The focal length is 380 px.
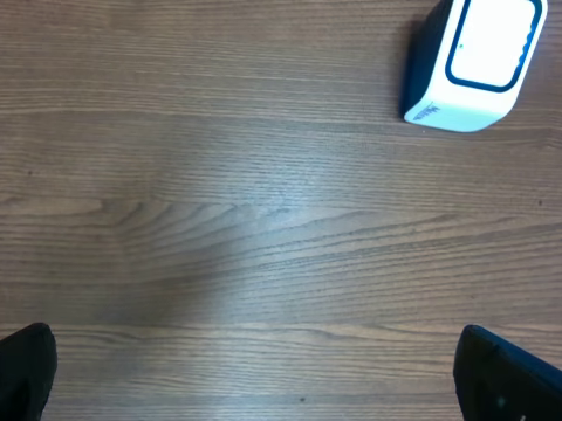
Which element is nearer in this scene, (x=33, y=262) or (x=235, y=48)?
(x=33, y=262)

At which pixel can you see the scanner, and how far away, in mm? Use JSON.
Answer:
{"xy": [471, 59], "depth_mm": 360}

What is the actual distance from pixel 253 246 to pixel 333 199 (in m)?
0.097

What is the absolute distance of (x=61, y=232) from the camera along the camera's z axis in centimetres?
35.3

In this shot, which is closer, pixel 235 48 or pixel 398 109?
pixel 235 48

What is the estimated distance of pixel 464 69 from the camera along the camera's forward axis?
0.362 m

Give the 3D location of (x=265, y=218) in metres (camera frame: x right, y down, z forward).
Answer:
(-0.017, 0.008, 0.392)

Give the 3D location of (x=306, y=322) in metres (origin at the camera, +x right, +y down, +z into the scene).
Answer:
(0.025, 0.116, 0.397)

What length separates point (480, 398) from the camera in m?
0.086

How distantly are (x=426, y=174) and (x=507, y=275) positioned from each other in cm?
14.6

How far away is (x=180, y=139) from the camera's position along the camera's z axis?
0.378 meters

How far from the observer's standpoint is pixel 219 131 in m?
0.386

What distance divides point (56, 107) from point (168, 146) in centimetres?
11.5

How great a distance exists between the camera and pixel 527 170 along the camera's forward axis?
17.77 inches

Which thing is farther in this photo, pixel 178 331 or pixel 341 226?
pixel 341 226

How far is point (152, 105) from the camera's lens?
1.226 feet

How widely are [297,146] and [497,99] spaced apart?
0.628 feet

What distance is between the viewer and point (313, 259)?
1.313ft
